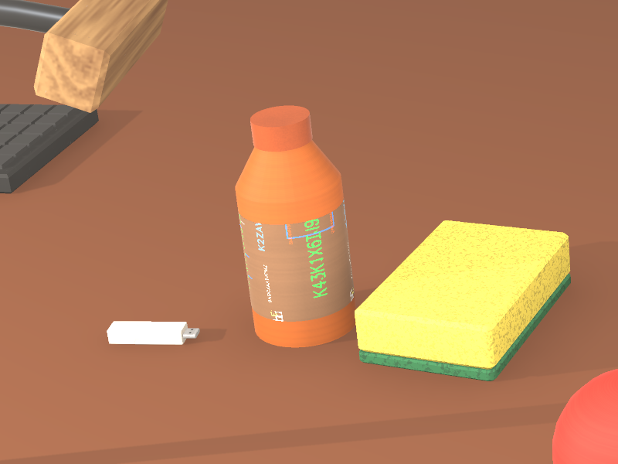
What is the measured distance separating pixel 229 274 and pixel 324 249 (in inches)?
4.76

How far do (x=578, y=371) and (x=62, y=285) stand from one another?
12.38 inches

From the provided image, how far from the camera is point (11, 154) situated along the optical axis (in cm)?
112.3

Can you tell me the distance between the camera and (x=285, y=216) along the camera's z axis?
32.79 inches

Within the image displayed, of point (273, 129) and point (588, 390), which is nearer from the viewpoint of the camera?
point (588, 390)

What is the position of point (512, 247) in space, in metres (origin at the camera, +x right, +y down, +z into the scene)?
(0.106, 0.008, 0.873)

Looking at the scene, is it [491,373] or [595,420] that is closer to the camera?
[595,420]

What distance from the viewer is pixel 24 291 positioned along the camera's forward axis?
0.962 m

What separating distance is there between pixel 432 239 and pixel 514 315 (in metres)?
0.088

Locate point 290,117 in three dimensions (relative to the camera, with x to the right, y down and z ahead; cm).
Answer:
(-0.9, -5.7, 83.6)

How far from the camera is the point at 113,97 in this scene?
1.259m

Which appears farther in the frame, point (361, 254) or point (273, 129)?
point (361, 254)

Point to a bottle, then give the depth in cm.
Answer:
(294, 233), 83.7 cm

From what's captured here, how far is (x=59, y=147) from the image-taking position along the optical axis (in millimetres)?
1158

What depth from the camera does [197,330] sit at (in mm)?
881

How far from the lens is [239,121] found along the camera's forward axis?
1182 mm

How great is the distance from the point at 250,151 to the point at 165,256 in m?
0.163

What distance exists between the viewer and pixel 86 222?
1045 mm
